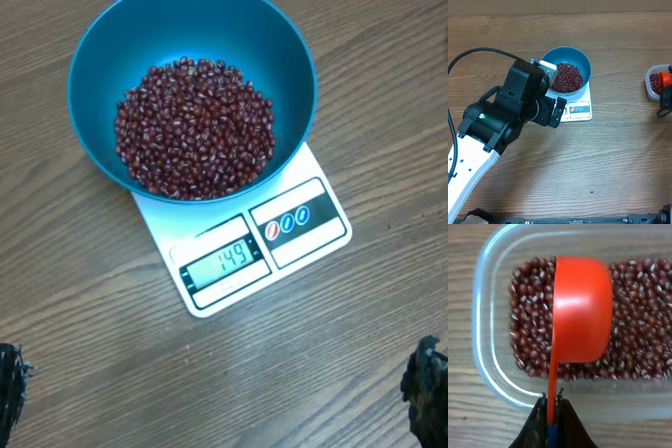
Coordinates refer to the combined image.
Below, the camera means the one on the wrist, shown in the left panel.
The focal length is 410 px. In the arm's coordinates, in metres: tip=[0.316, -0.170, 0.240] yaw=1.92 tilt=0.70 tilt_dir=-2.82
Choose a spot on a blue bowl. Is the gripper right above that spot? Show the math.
Blue bowl: pixel (89, 75)
Spot straight below the gripper: (210, 338)
Offset right in the image: about -0.091 m
Offset up in the image: about 0.182 m
Image right, in the arm's axes = (cos(yaw), sin(yaw)) = (cos(1.92), sin(1.92)) = (-0.342, 0.940)
Image up, in the arm's axes = (-sin(yaw), cos(yaw)) = (-0.940, -0.342)
Move = offset right * image right + offset up * image up = -0.091 * (-0.342, 0.940) + 0.182 * (-0.940, -0.342) = (-0.140, -0.148) m
New position = tip + move = (0.316, -0.170) + (-0.140, -0.148) = (0.176, -0.318) m
Distance to move = sqrt((-0.140)^2 + (-0.148)^2) = 0.204 m
Lined up (within 0.02 m)? 0.204 >= 0.02, so no
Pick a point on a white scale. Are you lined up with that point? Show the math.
White scale: pixel (300, 254)
Spot straight below the gripper: (210, 338)
Offset right in the image: about 0.074 m
Offset up in the image: about 0.068 m
Image right, in the arm's axes = (cos(yaw), sin(yaw)) = (cos(1.92), sin(1.92)) = (-0.342, 0.940)
Image up, in the arm's axes = (-sin(yaw), cos(yaw)) = (-0.940, -0.342)
Move = offset right * image right + offset up * image up = 0.074 * (-0.342, 0.940) + 0.068 * (-0.940, -0.342) = (-0.089, 0.046) m
New position = tip + move = (0.316, -0.170) + (-0.089, 0.046) = (0.227, -0.124) m
Distance to move = sqrt((-0.089)^2 + 0.046^2) = 0.100 m
Lined up (within 0.02 m)? 0.100 >= 0.02, so no
